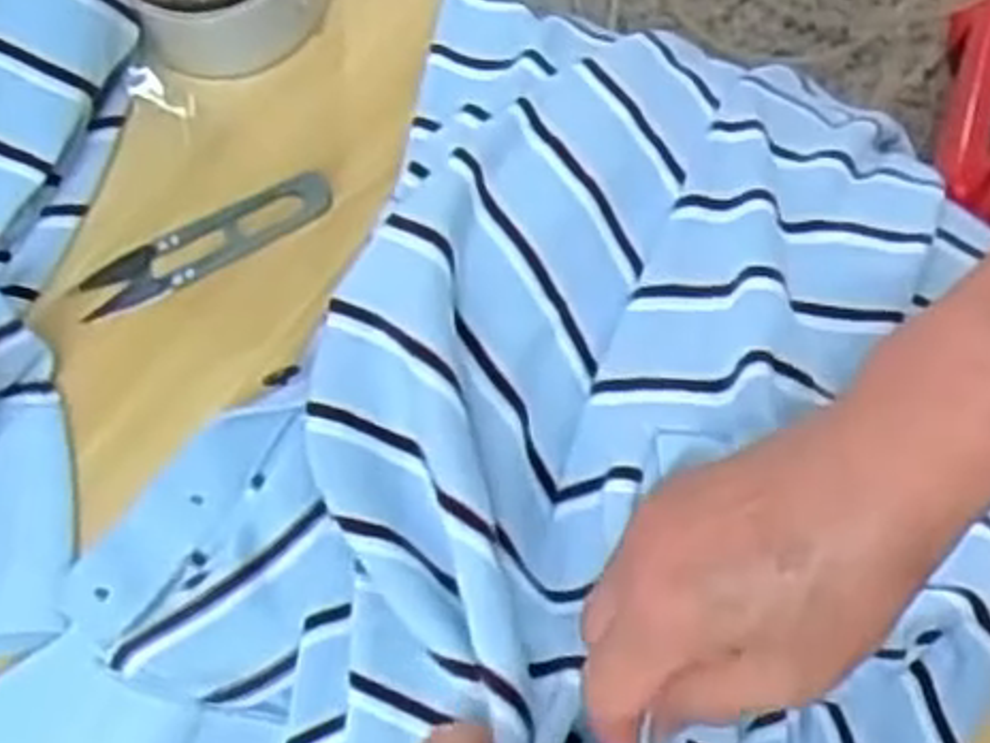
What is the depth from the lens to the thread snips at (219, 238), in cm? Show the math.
Opposite edges: (72, 296), (328, 178)
Real size across the view ≈ 10.8 cm
Size in pixels = √((328 - 72)² + (296 - 178)²) = 282 px
Focal length ≈ 1460 px
Depth = focal length × real size / size in pixels = 1460 × 10.8 / 282 = 55.9 cm
